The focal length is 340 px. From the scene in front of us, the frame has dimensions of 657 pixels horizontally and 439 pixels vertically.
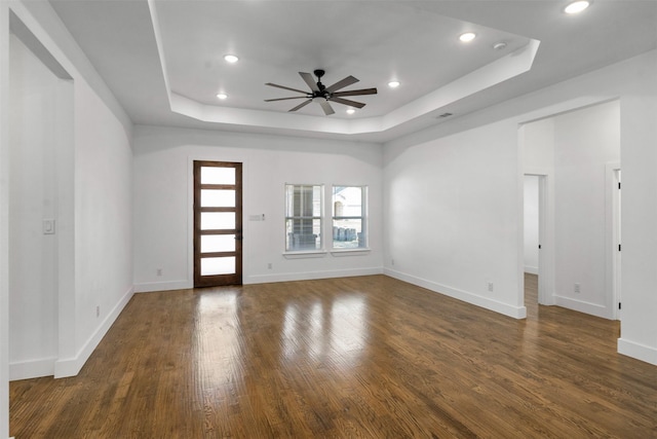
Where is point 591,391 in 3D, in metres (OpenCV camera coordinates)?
(2.01, 1.31, 2.62)

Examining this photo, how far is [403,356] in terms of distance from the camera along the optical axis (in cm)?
327

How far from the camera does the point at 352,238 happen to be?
7559 millimetres

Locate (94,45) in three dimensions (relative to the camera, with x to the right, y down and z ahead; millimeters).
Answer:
(-2054, -1526, 3025)

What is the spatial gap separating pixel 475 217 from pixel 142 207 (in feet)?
18.0

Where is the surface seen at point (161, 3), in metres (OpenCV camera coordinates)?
(-1.40, -1.80, 2.88)

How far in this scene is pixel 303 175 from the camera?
23.0ft

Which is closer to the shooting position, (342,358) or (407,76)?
(342,358)

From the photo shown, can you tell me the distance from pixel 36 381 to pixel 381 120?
5942 mm

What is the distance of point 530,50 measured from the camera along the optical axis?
3520 mm

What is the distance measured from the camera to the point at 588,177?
468cm

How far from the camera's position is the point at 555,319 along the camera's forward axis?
444 cm

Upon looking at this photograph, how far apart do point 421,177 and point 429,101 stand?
159 centimetres

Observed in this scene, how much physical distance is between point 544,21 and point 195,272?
6.00 meters

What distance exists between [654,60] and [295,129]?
4782 millimetres

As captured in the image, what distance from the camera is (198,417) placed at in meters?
2.29

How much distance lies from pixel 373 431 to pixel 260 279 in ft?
15.7

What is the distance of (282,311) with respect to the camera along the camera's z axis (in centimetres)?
480

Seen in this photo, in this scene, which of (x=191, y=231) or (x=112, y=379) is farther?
(x=191, y=231)

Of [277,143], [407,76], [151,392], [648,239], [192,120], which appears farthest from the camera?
[277,143]

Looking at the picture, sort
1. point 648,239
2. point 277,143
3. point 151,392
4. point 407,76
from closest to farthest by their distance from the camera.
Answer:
point 151,392 < point 648,239 < point 407,76 < point 277,143

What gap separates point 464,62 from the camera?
13.4 feet
